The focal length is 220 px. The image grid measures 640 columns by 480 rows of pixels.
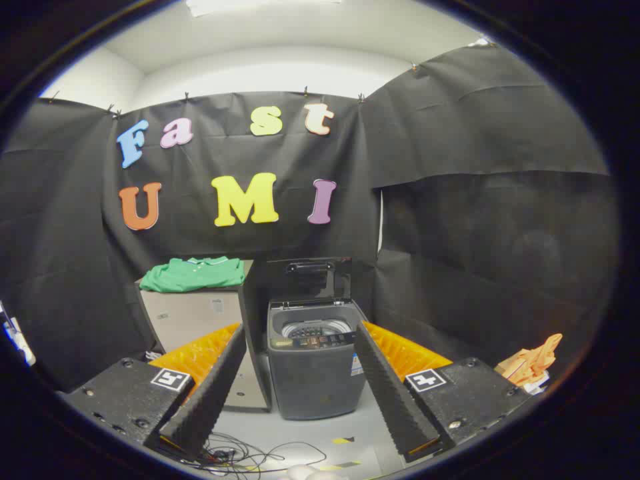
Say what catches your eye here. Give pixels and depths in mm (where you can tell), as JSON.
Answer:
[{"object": "orange cloth", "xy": [528, 363]}, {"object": "grey cabinet", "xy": [191, 319], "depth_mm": 538}, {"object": "green shirt", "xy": [193, 273], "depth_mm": 617}]

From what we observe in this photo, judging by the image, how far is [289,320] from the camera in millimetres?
838

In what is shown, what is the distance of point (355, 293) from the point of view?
1315 millimetres

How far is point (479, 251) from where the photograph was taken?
0.642 m

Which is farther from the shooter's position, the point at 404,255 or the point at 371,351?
the point at 404,255

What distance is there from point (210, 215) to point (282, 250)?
1.554ft

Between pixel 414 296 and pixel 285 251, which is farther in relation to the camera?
pixel 285 251

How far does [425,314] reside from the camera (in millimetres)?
919

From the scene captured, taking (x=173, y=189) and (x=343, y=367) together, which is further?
(x=173, y=189)

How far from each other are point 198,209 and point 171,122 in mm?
703

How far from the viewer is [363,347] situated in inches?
4.74

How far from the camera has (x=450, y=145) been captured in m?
0.619

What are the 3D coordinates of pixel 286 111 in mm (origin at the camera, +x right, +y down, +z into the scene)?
(-186, -900, 1064)

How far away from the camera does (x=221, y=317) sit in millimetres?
559

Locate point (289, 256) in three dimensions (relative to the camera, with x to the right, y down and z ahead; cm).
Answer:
(-17.8, 11.0, 125.4)

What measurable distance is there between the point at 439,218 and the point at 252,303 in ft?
2.816

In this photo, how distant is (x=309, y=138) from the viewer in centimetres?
114.1

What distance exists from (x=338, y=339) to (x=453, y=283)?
55.6 centimetres
